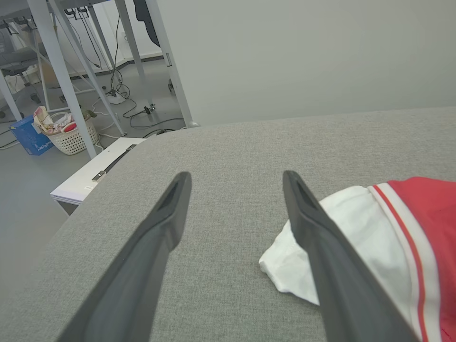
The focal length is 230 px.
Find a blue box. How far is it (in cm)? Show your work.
Location: (34, 141)
Edge pixels: (20, 120), (42, 152)
Apparent size = √((42 − 20)² + (152 − 120)²) = 39 px
True size ≈ 20.5 cm
Distance = focal length × true size ÷ apparent size = 230 × 20.5 ÷ 39 = 120.9 cm
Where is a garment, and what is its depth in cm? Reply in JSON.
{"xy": [438, 233], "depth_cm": 15.7}
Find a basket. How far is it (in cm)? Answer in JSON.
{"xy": [68, 141], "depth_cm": 120.7}
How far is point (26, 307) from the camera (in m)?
0.220
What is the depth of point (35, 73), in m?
2.101
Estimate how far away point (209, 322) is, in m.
0.178
